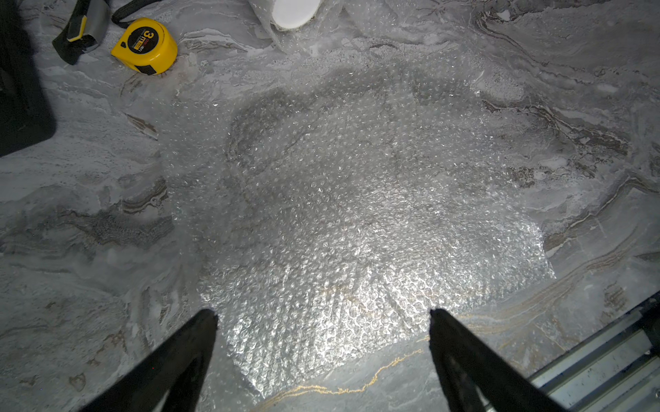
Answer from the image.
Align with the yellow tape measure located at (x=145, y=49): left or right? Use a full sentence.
Relative to the gripper, the yellow tape measure located at (x=145, y=49) is on the left.

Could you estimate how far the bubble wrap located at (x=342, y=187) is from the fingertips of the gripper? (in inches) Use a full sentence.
The Euclidean distance from the gripper fingertips to the bubble wrap located at (x=342, y=187) is 7.6 in.

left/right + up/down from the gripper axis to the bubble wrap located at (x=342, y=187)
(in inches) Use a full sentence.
To center the bubble wrap located at (x=342, y=187) on the tool axis, the gripper moves 0.8 in to the right and 1.1 in down.

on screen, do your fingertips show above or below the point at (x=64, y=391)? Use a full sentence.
In the photo, the fingertips are above the point at (x=64, y=391).

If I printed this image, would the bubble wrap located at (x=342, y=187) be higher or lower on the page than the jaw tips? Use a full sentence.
The bubble wrap located at (x=342, y=187) is higher in the image.

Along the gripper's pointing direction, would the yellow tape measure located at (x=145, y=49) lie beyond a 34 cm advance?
no

